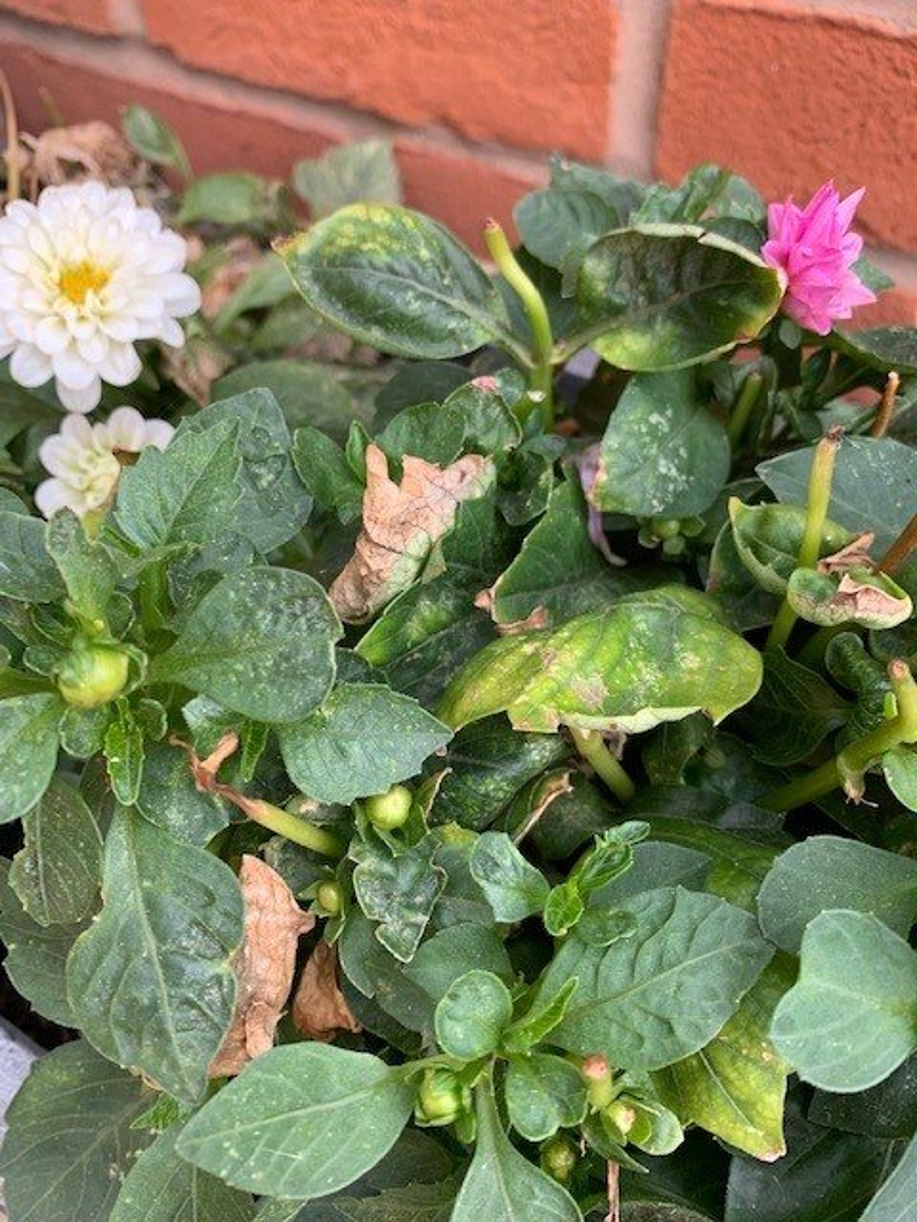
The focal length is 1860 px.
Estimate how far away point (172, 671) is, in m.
0.47
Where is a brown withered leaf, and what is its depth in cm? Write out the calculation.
Position in the image: (262, 965)
Edges: (237, 1072), (276, 873)
Span in the image = √((276 - 237)² + (1072 - 873)²) = 203 px
Actual span ≈ 5.4 cm
Distance from the camera = focal length × actual span / span in the image = 1860 × 5.4 / 203 = 49.5 cm
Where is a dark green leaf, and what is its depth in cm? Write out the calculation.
Position in the image: (159, 959)
Edges: (151, 825), (170, 1093)
Span in the image = √((170 - 151)² + (1093 - 825)²) = 269 px
Actual span ≈ 6.9 cm
Distance from the camera = focal length × actual span / span in the image = 1860 × 6.9 / 269 = 47.7 cm
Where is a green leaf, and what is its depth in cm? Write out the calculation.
Position in the image: (612, 671)
Edges: (444, 697), (757, 652)
Span in the image = √((757 - 444)² + (697 - 652)²) = 316 px
Actual span ≈ 8.3 cm
Distance from the camera = focal length × actual span / span in the image = 1860 × 8.3 / 316 = 48.9 cm
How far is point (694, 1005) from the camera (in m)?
0.46
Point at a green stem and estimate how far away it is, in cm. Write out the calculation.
Position in the image: (810, 527)
Edges: (776, 648), (835, 428)
Span in the image = √((835 - 776)² + (648 - 428)²) = 228 px
Actual span ≈ 6.0 cm
Distance from the camera = focal length × actual span / span in the image = 1860 × 6.0 / 228 = 48.9 cm
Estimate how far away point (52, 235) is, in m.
0.63
